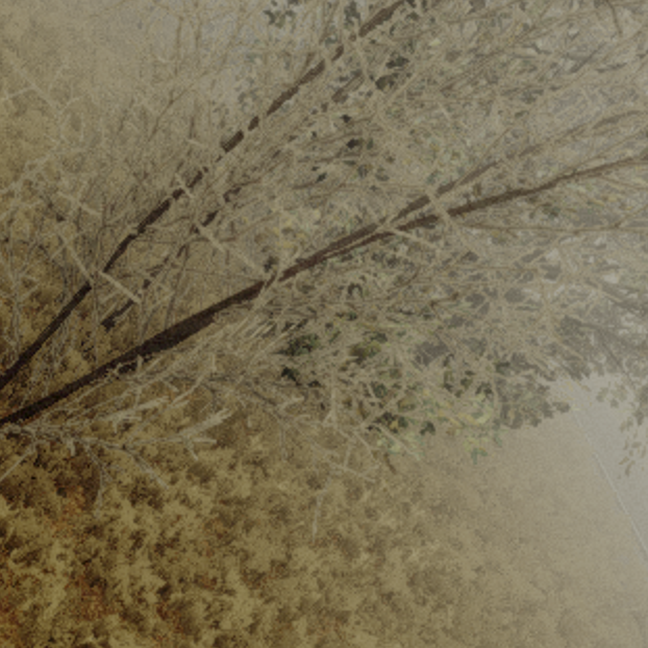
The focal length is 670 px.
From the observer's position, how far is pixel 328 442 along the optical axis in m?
11.9

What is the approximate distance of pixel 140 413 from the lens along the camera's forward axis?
7936mm

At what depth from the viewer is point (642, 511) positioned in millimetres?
27945

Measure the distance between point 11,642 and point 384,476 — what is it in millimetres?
7509

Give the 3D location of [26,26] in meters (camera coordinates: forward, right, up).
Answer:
(12.94, -6.16, 6.13)

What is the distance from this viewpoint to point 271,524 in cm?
919

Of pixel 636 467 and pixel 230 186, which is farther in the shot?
pixel 636 467

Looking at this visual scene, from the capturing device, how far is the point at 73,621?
5377 millimetres

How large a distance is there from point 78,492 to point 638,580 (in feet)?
58.3

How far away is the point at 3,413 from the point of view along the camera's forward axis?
22.2ft

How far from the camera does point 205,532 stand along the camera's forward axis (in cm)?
801

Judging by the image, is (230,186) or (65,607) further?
(65,607)

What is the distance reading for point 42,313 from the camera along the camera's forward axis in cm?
822

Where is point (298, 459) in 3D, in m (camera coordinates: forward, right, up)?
(10.60, -0.48, -2.15)

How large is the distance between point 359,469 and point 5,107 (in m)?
8.79

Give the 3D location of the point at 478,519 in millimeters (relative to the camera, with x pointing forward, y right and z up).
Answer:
(14597, 3071, -4103)

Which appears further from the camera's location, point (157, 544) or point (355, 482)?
point (355, 482)

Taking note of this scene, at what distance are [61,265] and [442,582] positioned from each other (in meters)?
7.79

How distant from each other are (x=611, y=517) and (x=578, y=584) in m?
7.40

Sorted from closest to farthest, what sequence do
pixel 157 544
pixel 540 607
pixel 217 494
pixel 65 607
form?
pixel 65 607 < pixel 157 544 < pixel 217 494 < pixel 540 607

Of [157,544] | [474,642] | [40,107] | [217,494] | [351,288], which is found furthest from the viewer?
[40,107]

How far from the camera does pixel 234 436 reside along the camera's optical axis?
933 centimetres

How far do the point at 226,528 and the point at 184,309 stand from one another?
4.04 metres
